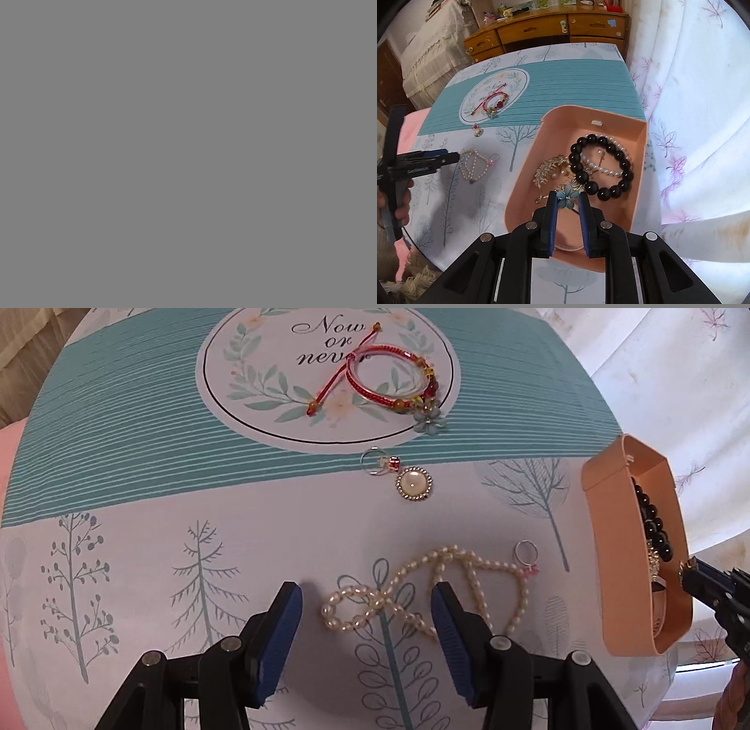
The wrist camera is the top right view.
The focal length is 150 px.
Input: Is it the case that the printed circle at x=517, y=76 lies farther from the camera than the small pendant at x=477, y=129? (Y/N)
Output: Y
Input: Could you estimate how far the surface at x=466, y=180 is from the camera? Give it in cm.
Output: Around 21.7 cm
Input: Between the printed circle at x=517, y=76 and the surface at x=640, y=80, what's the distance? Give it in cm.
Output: Around 51.4 cm
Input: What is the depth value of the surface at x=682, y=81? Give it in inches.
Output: Around 8.0 in
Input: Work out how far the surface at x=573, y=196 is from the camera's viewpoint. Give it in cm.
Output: Around 12.5 cm
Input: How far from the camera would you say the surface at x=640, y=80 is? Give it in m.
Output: Around 0.543 m
